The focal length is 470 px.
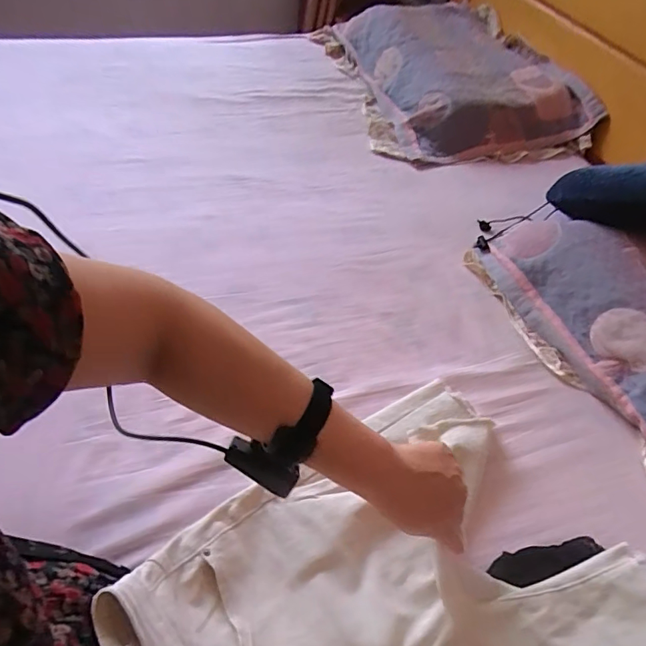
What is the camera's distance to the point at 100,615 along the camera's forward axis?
1.177ft

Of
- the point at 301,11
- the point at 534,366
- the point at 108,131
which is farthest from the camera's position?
the point at 301,11

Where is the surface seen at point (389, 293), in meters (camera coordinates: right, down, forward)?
(0.109, -0.047, 0.774)

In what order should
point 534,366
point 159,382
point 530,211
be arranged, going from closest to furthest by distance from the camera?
point 159,382 → point 534,366 → point 530,211

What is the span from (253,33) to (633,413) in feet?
4.866

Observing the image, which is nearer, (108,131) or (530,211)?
(530,211)

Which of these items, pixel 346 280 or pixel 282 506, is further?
pixel 346 280

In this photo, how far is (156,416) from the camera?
1.952 feet

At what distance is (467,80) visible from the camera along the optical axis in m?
1.092

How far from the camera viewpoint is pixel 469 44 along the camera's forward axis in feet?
4.188

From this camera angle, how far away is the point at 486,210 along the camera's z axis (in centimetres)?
94.1

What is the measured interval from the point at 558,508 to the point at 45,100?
4.572 ft

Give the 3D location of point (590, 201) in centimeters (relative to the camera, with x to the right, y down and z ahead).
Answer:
(42.9, -19.3, 76.6)

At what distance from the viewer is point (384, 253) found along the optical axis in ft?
2.776

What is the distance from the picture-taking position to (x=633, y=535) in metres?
0.542

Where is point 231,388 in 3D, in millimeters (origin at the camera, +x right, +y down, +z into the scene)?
(-72, 53, 369)

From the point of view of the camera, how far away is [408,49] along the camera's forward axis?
1233 mm

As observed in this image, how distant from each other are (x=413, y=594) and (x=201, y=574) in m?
0.218

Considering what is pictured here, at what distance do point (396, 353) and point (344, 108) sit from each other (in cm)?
80.9

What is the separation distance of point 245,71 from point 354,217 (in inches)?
26.88

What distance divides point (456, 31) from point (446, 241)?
0.763 metres

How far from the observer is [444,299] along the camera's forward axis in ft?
2.538

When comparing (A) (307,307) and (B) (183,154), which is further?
(B) (183,154)
